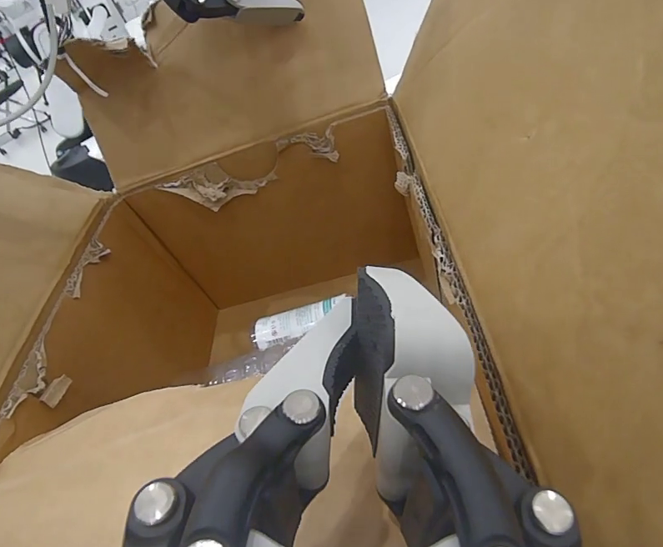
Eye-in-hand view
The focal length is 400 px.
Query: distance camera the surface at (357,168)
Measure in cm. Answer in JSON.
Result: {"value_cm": 33.8}
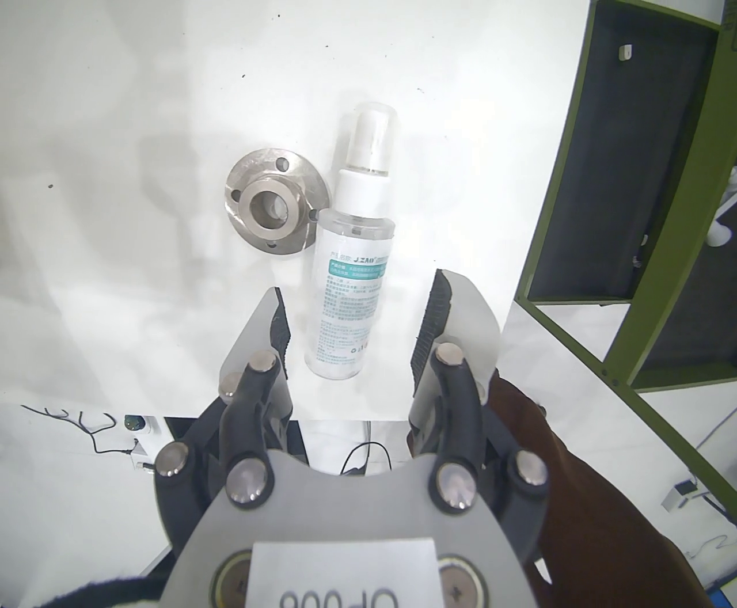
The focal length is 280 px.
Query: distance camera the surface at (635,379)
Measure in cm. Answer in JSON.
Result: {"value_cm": 42.8}
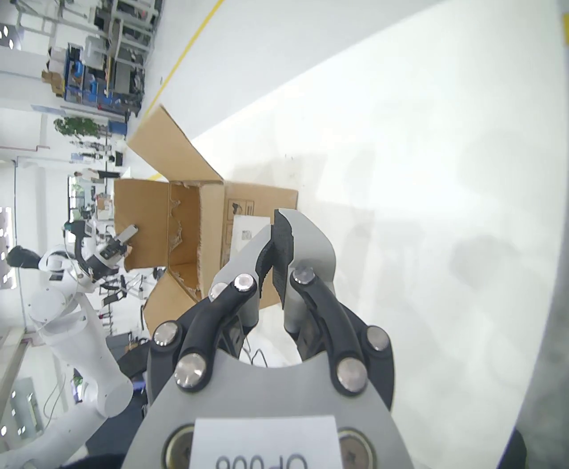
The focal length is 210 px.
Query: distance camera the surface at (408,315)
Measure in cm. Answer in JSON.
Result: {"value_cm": 26.5}
